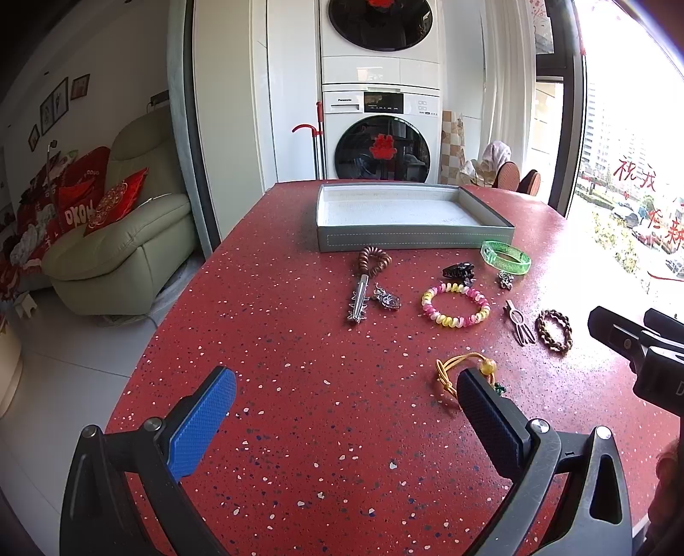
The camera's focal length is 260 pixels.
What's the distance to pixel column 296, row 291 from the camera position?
278 millimetres or so.
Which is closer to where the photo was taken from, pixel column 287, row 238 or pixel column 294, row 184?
Pixel column 287, row 238, by the look of it.
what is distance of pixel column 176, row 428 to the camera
About 63 millimetres from the camera.
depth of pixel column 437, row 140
1142 millimetres or so.
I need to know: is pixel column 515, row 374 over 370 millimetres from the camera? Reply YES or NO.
NO
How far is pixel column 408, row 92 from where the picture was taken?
Close to 982 millimetres.
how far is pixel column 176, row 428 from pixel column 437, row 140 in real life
Looks like 1458 millimetres.
